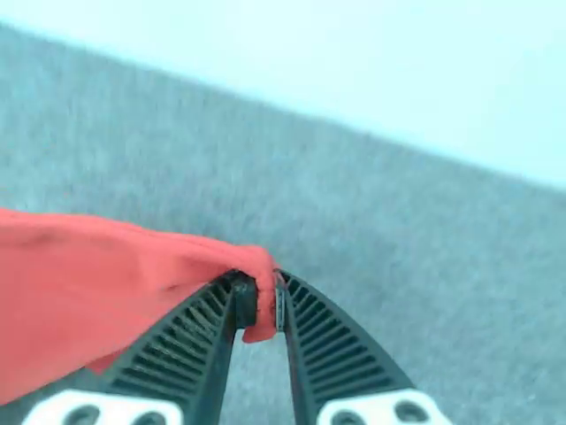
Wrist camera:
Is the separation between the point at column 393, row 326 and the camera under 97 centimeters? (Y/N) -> Y.
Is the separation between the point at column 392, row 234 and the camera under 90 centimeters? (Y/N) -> Y.
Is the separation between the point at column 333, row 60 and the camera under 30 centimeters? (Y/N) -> N.
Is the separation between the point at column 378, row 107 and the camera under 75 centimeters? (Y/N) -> Y.
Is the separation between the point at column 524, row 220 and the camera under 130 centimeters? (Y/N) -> Y.
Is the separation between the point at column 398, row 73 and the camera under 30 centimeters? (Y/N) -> N.
